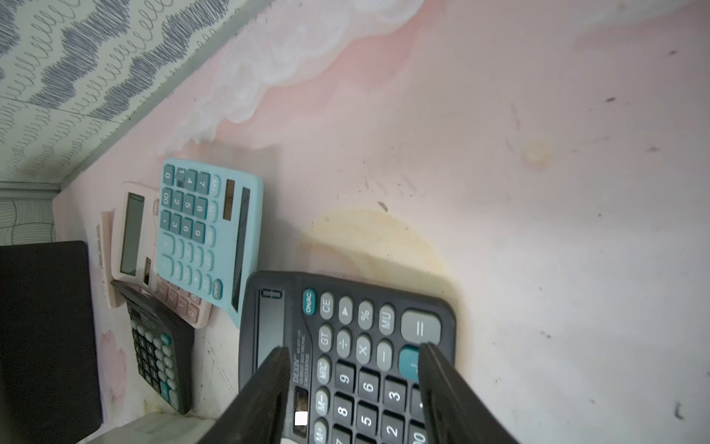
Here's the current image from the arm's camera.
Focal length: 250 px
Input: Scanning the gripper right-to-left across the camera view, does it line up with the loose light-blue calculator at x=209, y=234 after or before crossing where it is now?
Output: after
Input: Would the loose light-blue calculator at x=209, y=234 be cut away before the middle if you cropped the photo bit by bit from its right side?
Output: no
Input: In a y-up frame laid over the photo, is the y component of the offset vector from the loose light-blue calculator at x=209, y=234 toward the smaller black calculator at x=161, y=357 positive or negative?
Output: negative
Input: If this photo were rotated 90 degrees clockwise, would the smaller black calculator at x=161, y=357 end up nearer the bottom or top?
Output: top
